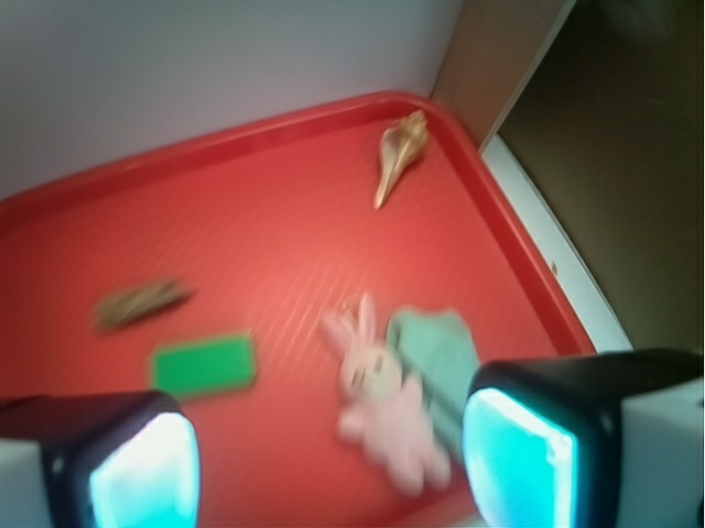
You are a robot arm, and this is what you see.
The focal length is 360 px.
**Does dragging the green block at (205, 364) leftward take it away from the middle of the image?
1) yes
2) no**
1)

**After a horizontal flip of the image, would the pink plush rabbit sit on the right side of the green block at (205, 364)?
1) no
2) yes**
1)

